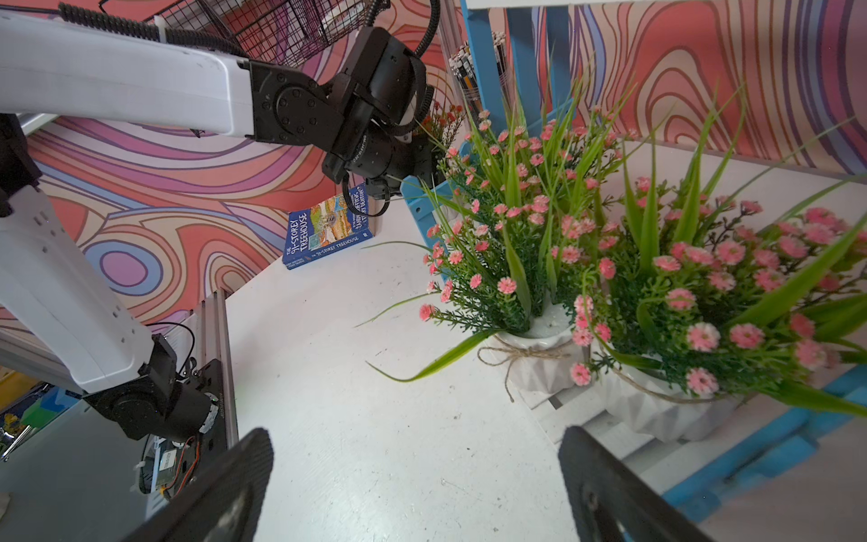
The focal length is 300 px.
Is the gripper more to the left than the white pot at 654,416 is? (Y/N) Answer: Y
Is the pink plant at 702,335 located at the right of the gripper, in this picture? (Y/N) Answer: Y
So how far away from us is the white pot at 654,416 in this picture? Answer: ~20.6 cm
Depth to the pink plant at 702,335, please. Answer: ~12.9 cm
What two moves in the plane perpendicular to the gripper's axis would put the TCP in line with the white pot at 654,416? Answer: 16.0 cm right; 8.7 cm down
